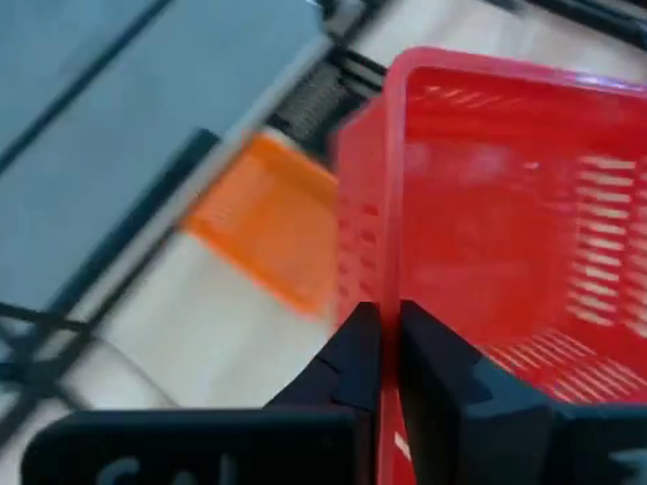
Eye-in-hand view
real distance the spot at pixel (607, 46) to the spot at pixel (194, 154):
2.3 ft.
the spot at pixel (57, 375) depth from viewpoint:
1.5 ft.
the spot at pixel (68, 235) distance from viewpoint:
5.0 ft.
